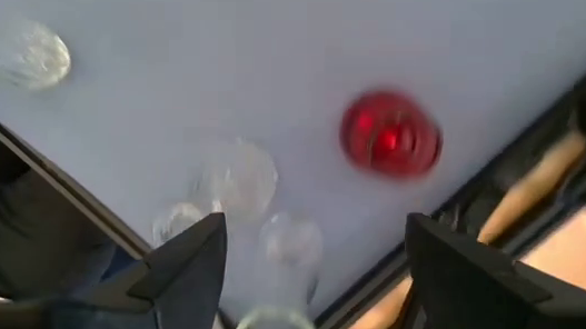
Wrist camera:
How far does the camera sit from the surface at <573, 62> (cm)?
28.1 cm.

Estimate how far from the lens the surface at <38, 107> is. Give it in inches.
13.4 in.

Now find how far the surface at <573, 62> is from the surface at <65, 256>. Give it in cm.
65.0 cm.

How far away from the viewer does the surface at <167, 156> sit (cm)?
33.5 cm.

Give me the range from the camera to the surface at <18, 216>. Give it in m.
0.507 m.

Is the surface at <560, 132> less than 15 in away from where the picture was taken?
Yep.

